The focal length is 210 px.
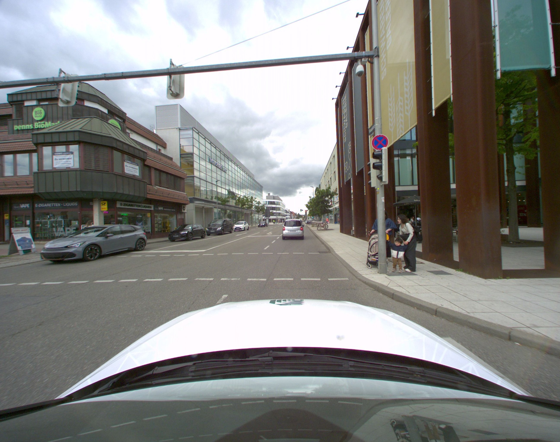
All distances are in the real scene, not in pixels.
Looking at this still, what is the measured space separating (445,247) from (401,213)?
2.40 m

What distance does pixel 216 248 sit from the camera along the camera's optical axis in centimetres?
1165

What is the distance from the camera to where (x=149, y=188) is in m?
19.1

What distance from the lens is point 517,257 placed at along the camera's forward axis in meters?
6.51

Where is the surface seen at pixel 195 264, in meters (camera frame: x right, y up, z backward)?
(-3.14, -1.55, -7.45)

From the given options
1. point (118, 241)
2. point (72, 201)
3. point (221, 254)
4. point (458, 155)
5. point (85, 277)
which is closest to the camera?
point (458, 155)

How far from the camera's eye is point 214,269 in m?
6.58

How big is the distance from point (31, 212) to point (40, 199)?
1.18 metres

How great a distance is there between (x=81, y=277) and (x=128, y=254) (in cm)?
431

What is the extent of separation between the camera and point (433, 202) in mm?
6682

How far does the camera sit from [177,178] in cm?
2547

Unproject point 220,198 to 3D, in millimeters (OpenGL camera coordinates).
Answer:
(-11159, 3706, -37147)

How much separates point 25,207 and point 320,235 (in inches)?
864

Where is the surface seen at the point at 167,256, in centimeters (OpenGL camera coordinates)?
(-515, -163, -931)

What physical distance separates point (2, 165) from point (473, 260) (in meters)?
27.6

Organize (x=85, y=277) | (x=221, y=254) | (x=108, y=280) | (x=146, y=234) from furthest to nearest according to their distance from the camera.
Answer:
(x=146, y=234) > (x=221, y=254) > (x=85, y=277) > (x=108, y=280)

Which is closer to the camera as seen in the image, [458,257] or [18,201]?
[458,257]

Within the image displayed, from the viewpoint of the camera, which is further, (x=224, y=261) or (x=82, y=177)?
(x=82, y=177)

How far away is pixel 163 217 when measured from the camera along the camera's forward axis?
24.0 meters

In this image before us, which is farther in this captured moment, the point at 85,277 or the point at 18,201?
the point at 18,201

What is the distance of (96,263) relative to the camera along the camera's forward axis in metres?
8.27

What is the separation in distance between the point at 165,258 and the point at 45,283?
3689 millimetres

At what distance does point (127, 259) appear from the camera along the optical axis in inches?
355
